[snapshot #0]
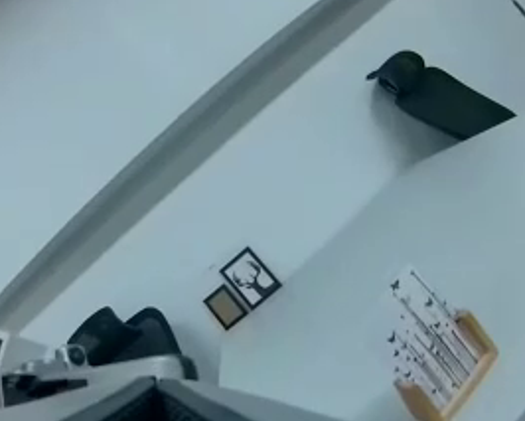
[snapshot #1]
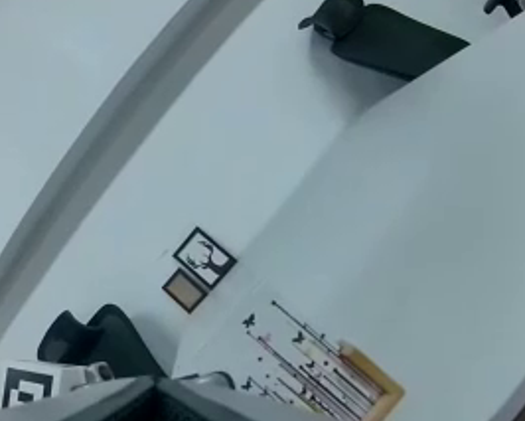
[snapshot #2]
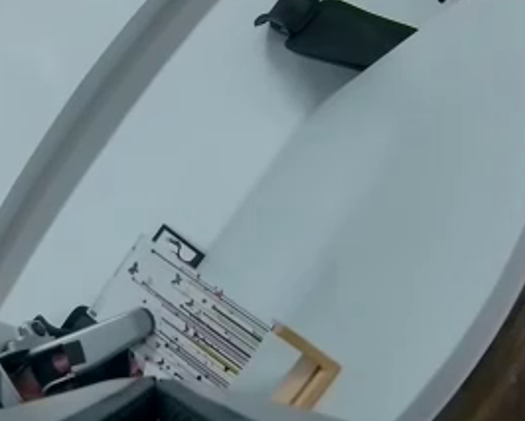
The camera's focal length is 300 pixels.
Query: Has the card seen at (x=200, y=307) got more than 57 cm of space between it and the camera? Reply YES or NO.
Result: NO.
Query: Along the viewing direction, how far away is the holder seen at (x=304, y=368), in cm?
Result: Roughly 22 cm.
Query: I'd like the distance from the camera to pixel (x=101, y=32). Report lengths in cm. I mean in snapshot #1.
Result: Roughly 86 cm.
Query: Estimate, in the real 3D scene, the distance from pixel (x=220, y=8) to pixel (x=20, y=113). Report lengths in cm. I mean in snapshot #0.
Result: Roughly 93 cm.
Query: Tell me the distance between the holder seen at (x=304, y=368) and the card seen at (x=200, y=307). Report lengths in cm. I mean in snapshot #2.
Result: Roughly 10 cm.
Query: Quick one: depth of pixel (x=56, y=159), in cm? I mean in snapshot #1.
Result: Roughly 85 cm.
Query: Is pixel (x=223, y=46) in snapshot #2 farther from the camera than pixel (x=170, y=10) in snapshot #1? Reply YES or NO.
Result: YES.
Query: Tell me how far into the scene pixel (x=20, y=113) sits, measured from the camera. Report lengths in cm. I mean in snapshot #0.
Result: Roughly 96 cm.
